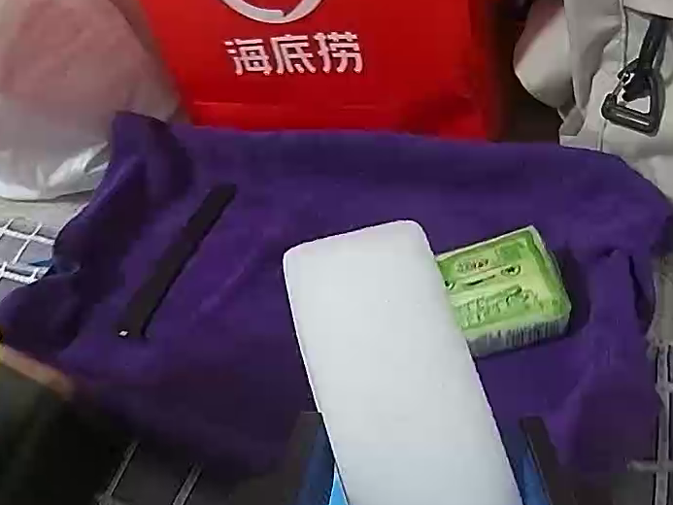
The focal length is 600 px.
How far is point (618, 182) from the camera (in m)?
0.302
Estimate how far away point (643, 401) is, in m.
0.225
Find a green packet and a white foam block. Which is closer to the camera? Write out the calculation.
Green packet: at (508, 299), depth ~ 27.2 cm
White foam block: at (421, 461), depth ~ 10.3 cm
Depths: 10.3 < 27.2
Closer to the camera: white foam block
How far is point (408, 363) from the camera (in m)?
0.112
